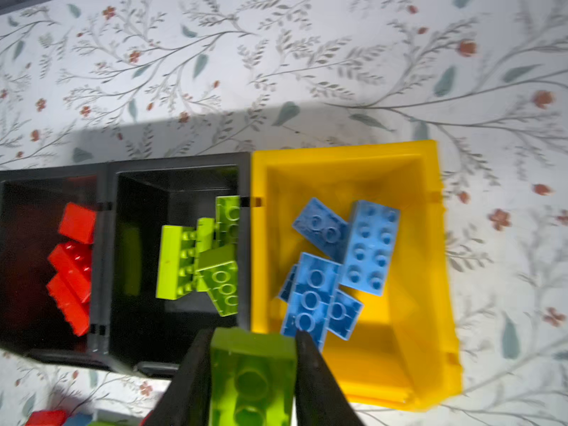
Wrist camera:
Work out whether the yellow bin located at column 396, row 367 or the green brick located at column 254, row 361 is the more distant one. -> the yellow bin
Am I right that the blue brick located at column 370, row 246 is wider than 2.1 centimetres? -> yep
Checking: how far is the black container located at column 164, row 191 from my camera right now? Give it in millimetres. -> 255 millimetres
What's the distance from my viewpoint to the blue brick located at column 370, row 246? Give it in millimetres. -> 182 millimetres
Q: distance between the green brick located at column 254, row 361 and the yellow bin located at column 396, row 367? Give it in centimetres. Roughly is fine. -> 18 centimetres
